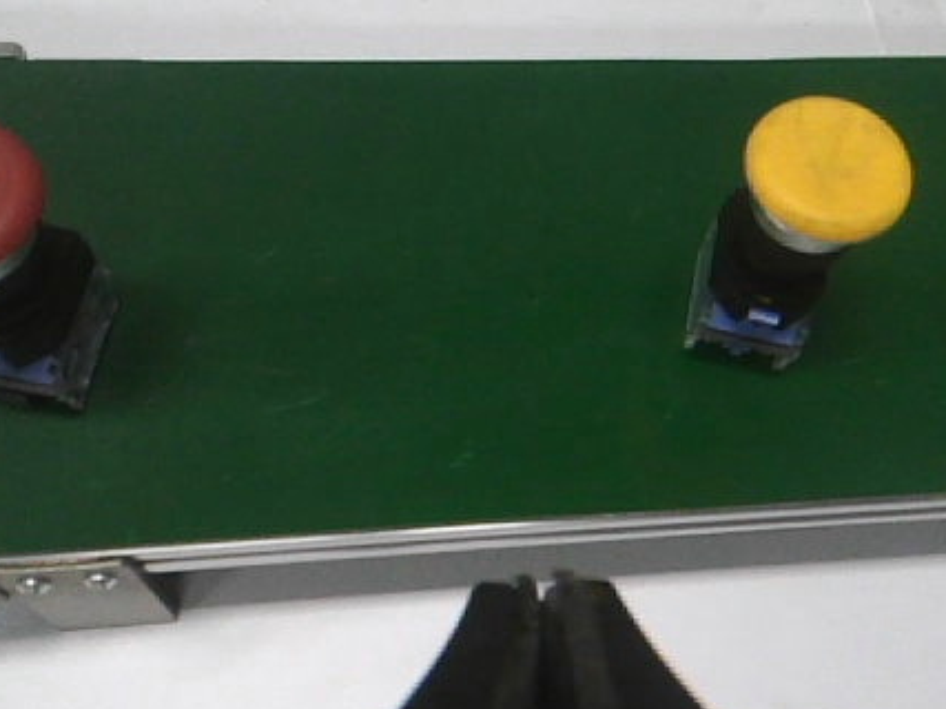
Would the yellow button at (827, 165) survive a crop that discards the left half of the image?
yes
Which way should the camera turn, right or left, for the yellow button at (827, 165) to leave the frame before whatever is at the centre of the current view does?
left
